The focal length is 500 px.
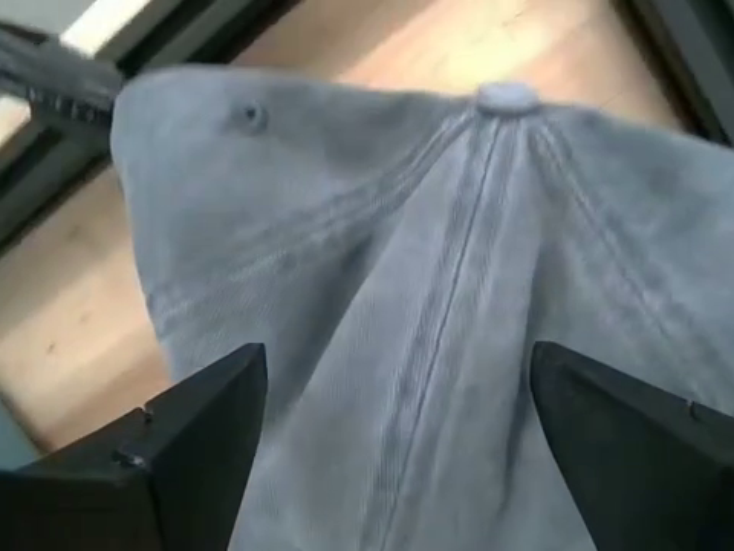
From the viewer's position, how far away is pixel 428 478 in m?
0.11

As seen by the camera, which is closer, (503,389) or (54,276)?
(503,389)

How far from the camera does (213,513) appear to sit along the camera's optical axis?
77 millimetres

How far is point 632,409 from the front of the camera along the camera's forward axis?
7.4 centimetres

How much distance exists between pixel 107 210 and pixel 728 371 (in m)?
0.20

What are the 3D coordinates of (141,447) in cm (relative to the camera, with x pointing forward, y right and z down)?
(6.2, -2.9, 2.2)

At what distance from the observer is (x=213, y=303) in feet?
0.41

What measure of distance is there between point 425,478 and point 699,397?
0.06 metres

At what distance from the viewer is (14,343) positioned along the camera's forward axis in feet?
0.67

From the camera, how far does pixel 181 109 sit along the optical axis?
12.5 centimetres

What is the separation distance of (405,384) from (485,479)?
0.03 meters

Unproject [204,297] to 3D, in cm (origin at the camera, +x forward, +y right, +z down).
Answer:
(12.4, -4.1, 0.6)

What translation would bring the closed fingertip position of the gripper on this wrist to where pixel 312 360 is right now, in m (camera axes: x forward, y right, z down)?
(0.016, -0.023, 0.003)

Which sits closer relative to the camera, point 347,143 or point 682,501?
point 682,501

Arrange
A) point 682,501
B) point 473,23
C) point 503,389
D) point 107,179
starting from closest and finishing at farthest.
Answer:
point 682,501 → point 503,389 → point 473,23 → point 107,179

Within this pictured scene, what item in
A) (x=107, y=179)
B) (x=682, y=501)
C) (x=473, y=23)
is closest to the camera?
(x=682, y=501)

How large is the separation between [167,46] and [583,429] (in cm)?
14.8

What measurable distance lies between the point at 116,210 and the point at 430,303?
0.13 m

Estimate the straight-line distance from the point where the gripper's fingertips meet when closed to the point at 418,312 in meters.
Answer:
0.01

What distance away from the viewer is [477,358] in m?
0.12

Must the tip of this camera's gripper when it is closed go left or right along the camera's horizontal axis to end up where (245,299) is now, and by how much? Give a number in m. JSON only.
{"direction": "left", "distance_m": 0.040}

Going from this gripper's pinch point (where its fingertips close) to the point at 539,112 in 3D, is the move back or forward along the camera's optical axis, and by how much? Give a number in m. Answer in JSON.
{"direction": "forward", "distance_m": 0.020}

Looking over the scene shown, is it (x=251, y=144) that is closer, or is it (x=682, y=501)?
(x=682, y=501)

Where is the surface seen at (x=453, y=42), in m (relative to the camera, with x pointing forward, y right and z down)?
(0.146, 0.025, -0.069)

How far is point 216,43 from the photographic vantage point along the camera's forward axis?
0.490ft

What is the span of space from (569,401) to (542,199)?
0.05 m

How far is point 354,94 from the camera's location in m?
0.13
